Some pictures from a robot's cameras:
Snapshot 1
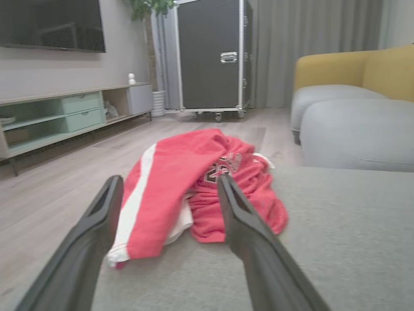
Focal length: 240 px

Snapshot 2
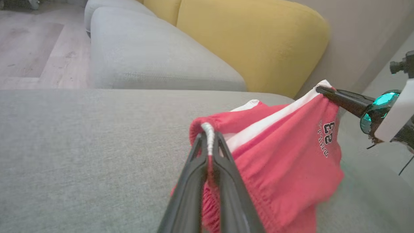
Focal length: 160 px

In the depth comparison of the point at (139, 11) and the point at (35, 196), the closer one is the point at (35, 196).
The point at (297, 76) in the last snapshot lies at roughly 76 centimeters from the camera.
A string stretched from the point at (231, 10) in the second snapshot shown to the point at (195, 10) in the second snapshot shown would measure 42 centimeters.
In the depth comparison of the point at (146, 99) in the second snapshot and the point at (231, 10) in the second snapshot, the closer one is the point at (146, 99) in the second snapshot.
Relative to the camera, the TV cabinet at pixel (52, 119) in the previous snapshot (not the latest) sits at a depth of 172 centimeters.
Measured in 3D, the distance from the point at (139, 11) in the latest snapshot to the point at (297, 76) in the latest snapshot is 137 centimeters.
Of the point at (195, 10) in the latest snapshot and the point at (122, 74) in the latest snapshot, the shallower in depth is the point at (122, 74) in the latest snapshot.
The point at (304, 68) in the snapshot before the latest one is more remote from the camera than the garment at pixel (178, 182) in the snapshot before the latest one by 245 centimeters.
